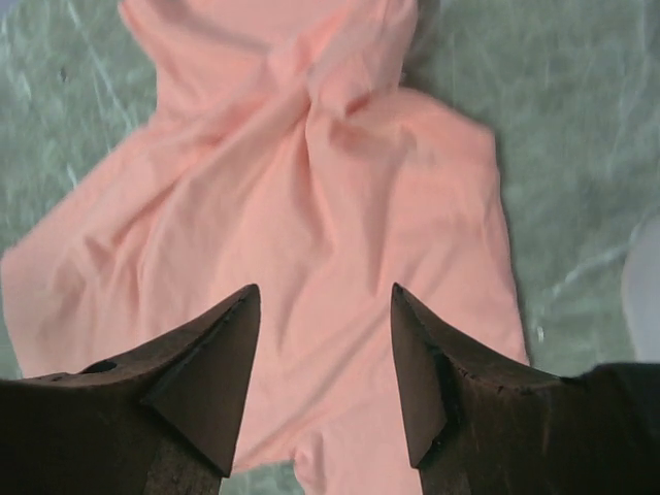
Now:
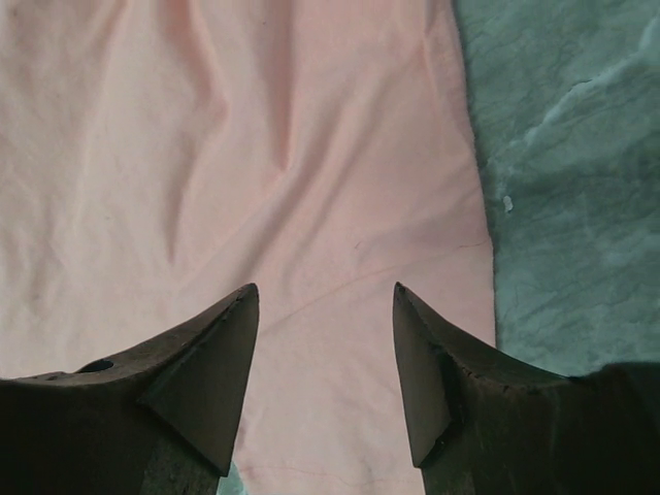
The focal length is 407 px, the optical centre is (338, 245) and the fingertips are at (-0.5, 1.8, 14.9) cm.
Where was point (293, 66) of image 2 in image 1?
[386, 228]
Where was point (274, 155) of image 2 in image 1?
[368, 285]
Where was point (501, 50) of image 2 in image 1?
[535, 231]
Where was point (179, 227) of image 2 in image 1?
[288, 327]
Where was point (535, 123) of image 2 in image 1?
[559, 281]
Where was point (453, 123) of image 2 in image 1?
[500, 276]
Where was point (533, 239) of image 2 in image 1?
[559, 358]
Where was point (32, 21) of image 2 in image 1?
[202, 187]
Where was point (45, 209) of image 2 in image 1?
[185, 306]
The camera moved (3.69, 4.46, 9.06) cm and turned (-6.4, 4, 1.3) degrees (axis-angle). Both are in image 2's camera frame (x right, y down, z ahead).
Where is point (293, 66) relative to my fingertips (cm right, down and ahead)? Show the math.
Same point in image 1: (386, 228)
Lens distortion: small
With the camera's turn undone = (386, 228) rotated by (6.4, -4, -1.3) degrees = (357, 181)
Shift in y = 181 − 66 = 115 px
Pixels from centre = 181 − 245 = -64 px
Depth = (focal length × move down − pixels from centre × move ahead) ÷ shift = (407 × 4.46 − (-64) × 9.06) ÷ 115 = (1815.22 − (-579.84)) ÷ 115 = 2395.06 ÷ 115 = 20.8 cm
Right of the camera = (x − centre x) × depth ÷ focal length = (293 − 338) × 20.8 ÷ 407 = -2.3 cm
Down from the camera = (y − centre y) × depth ÷ focal length = (66 − 245) × 20.8 ÷ 407 = -9.1 cm
From the fingertips = (right, down, depth) − fingertips = (-2.3, -9.1, 20.8) − (-0.5, 1.8, 14.9) = (-1.8, -10.9, 5.9) cm
Between the fingers? no
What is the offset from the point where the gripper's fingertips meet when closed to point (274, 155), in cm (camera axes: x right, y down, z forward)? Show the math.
Same point in image 1: (368, 285)
Lens distortion: small
With the camera's turn undone = (368, 285) rotated by (6.4, -4, -1.3) degrees = (340, 239)
Shift in y = 239 − 155 = 84 px
Pixels from centre = 239 − 245 = -6 px
Depth = (focal length × move down − pixels from centre × move ahead) ÷ shift = (407 × 4.46 − (-6) × 9.06) ÷ 84 = (1815.22 − (-54.36)) ÷ 84 = 1869.58 ÷ 84 = 22.3 cm
Right of the camera = (x − centre x) × depth ÷ focal length = (274 − 338) × 22.3 ÷ 407 = -3.5 cm
Down from the camera = (y − centre y) × depth ÷ focal length = (155 − 245) × 22.3 ÷ 407 = -4.9 cm
From the fingertips = (right, down, depth) − fingertips = (-3.5, -4.9, 22.3) − (-0.5, 1.8, 14.9) = (-3.0, -6.7, 7.4) cm
Between the fingers? no
